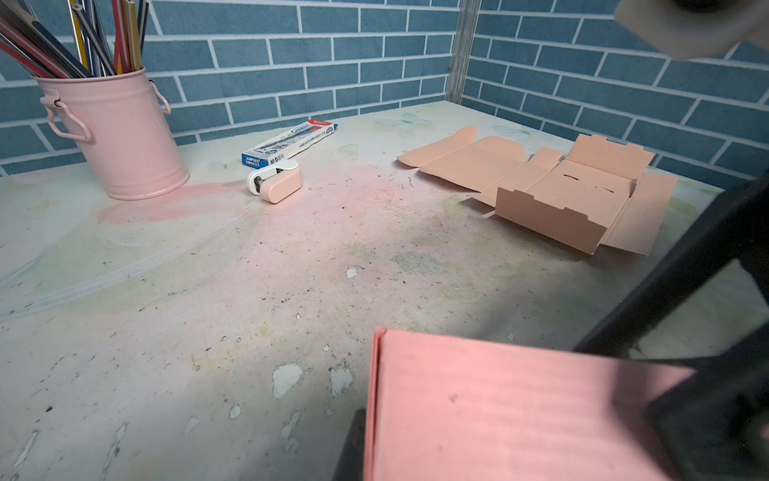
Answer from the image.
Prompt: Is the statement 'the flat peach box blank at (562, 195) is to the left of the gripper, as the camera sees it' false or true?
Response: false

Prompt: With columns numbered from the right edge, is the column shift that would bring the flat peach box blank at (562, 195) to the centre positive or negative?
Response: positive

